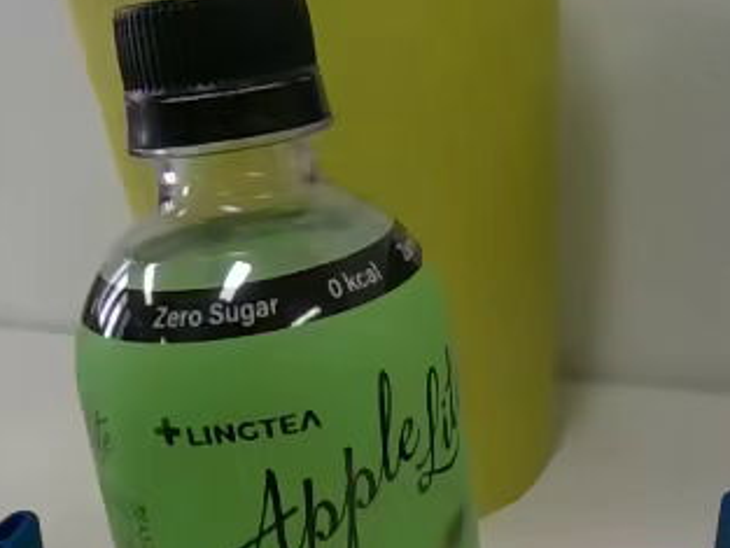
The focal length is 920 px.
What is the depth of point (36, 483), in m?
0.444
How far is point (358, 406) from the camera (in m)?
0.130
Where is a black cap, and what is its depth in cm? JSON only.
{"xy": [243, 61], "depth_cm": 12.8}
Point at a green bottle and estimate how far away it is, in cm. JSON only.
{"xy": [269, 404], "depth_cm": 12.6}
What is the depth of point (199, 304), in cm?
12.7
